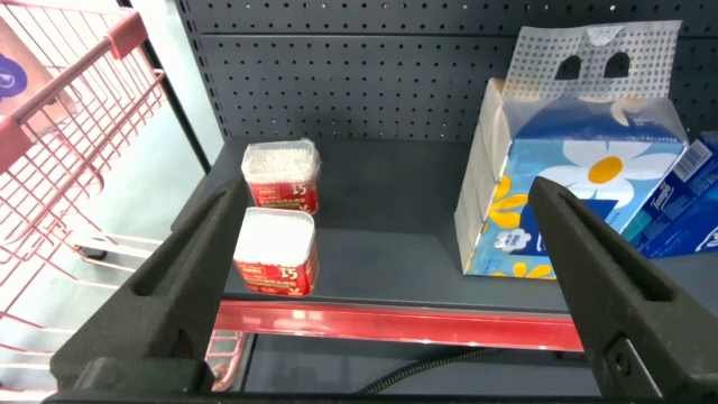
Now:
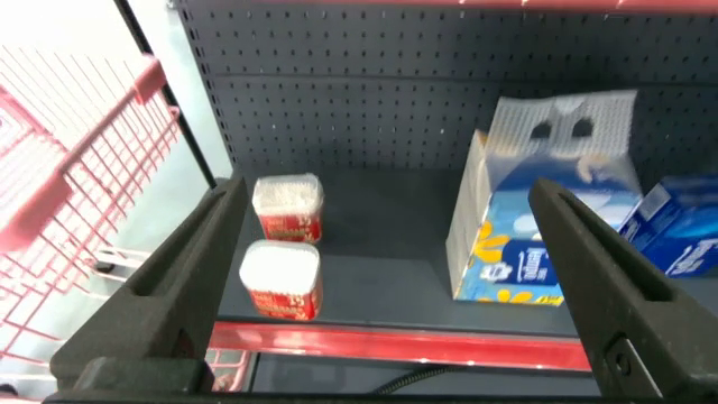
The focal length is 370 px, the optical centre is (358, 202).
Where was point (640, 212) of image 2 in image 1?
[675, 173]
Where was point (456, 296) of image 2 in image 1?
[466, 271]
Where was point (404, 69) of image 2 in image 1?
[408, 23]
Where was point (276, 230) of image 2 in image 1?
[268, 200]
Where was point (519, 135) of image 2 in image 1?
[543, 76]
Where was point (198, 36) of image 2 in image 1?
out of view
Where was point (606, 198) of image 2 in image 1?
[645, 146]
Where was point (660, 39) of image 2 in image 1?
out of view
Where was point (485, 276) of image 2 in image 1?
[500, 245]
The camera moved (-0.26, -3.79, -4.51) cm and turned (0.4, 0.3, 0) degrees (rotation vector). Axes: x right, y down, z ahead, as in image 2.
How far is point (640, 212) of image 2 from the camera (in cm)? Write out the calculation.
Same point in image 1: (675, 173)
Lens distortion: small
Without the rotation = (675, 173) rotated by (-0.4, -0.3, 0) degrees = (671, 176)
Parallax in y = 176 - 212 = -36 px
Pixels from centre = 176 - 202 = -26 px
Depth = (focal length × move down - pixels from centre × move ahead) / parallax = (370 × (-3.79) - (-26) × (-4.51)) / (-36) = (-1402.3 - 117.26) / (-36) = -1519.56 / (-36) = 42.2 cm
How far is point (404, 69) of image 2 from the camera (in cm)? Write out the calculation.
Same point in image 1: (408, 23)
Lens distortion: small
Without the rotation = (408, 23) rotated by (-0.4, -0.3, 0) degrees = (406, 26)
Parallax in y = 26 - 69 = -43 px
Pixels from centre = 26 - 202 = -176 px
Depth = (focal length × move down - pixels from centre × move ahead) / parallax = (370 × (-3.79) - (-176) × (-4.51)) / (-43) = (-1402.3 - 793.76) / (-43) = -2196.06 / (-43) = 51.1 cm
